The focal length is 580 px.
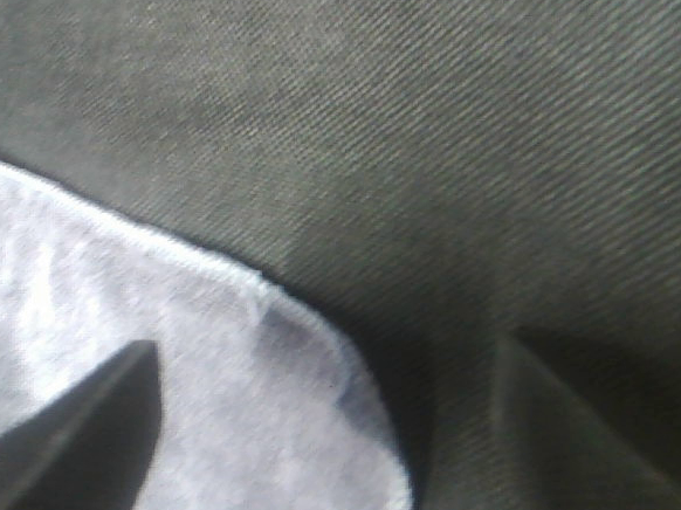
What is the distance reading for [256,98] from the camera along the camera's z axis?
0.474 feet

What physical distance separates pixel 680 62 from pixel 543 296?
5.0 cm

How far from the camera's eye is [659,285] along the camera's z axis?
4.37 inches

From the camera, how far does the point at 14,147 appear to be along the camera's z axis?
18.2cm

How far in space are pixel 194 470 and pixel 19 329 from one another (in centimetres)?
7.5

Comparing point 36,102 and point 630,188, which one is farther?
point 36,102

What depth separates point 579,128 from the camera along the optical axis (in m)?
0.11

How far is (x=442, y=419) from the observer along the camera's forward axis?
0.13 meters

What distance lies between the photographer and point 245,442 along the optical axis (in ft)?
0.49

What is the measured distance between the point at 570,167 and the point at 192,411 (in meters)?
0.11

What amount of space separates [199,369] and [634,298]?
4.09 inches

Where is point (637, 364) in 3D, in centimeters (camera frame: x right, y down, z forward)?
(5.6, 2.0, 11.4)

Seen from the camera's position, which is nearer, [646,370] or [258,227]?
[646,370]

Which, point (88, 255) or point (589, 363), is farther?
point (88, 255)

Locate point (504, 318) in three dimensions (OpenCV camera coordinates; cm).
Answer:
(3.4, 1.3, 12.3)

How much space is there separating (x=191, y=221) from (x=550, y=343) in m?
0.09

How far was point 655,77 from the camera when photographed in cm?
10.8

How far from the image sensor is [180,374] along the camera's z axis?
0.16 meters

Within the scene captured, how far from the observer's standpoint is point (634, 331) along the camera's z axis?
11.4 centimetres

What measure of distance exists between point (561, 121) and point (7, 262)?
0.17 metres

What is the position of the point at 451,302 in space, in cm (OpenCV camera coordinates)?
(2.4, 1.0, 12.8)
